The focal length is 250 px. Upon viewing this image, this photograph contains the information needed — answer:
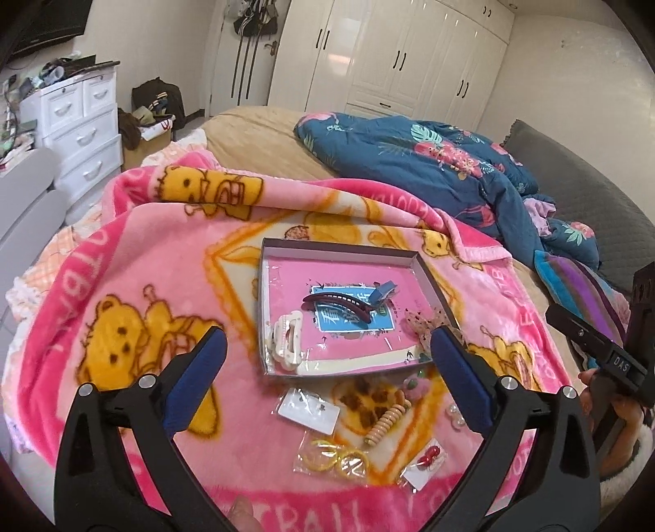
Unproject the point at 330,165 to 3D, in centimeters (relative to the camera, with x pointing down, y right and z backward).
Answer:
(-30.5, 1.2, -77.0)

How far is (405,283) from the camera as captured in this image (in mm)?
464

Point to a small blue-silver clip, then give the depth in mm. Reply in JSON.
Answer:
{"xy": [383, 293], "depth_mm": 382}

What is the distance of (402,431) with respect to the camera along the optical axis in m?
0.255

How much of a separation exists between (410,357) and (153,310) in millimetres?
380

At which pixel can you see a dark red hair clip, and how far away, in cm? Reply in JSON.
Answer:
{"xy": [342, 301], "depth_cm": 36.8}

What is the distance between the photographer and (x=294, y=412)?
0.788ft

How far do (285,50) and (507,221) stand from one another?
2.461 meters

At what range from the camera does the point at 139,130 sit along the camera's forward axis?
3.377 ft

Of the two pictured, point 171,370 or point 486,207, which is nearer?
point 171,370

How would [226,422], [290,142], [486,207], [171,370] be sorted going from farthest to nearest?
[290,142]
[486,207]
[226,422]
[171,370]

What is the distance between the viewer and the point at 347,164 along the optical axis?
2.302 feet

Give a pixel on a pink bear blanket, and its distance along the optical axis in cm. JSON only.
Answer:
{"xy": [135, 246], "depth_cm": 31.4}

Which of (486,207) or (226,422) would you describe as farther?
(486,207)

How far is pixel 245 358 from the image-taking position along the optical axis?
28.8 centimetres

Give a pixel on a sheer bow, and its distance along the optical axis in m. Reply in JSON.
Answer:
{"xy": [422, 323], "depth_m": 0.369}

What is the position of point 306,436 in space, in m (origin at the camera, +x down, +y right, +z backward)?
(0.196, -0.023, -0.231)

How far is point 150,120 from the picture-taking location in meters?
1.158

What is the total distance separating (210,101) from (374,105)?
82.26 inches

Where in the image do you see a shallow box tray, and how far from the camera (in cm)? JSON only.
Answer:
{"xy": [283, 246], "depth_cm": 41.4}

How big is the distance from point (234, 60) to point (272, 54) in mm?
486

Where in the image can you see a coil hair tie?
(387, 424)

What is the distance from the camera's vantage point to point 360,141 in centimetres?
70.7
